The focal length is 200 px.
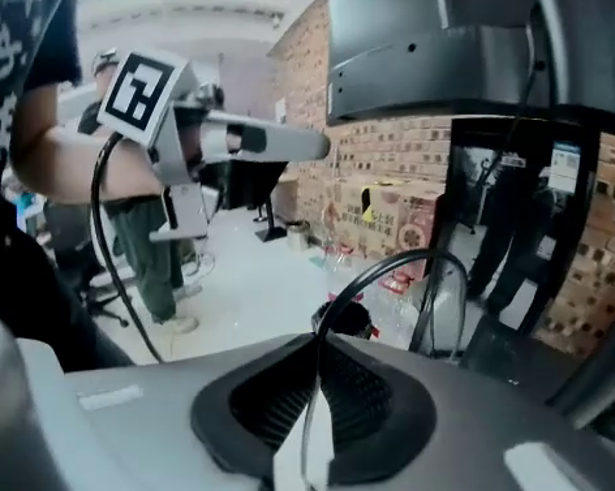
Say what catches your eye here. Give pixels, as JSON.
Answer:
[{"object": "thin black cable", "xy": [394, 262]}]

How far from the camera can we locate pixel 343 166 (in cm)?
139.4

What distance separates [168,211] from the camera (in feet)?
0.508

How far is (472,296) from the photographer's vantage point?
1.530 ft

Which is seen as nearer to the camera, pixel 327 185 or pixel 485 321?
pixel 485 321

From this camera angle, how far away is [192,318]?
3.755 ft

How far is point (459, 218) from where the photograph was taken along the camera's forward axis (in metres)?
0.456

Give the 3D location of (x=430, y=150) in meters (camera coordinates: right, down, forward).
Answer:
(0.593, -0.464, 0.789)

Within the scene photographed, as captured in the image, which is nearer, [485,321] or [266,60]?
[485,321]

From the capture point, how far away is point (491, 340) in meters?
0.417

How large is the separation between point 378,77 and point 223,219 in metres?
3.323

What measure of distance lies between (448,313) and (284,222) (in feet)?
7.555

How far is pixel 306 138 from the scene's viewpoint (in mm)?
145

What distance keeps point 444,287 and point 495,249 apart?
214 millimetres

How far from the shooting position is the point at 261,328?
1.117 meters

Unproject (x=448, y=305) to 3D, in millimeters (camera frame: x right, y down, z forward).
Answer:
(469, 206, 549)

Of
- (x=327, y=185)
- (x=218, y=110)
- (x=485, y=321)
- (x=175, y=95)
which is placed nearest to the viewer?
(x=175, y=95)

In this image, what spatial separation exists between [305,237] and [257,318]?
100.2 cm
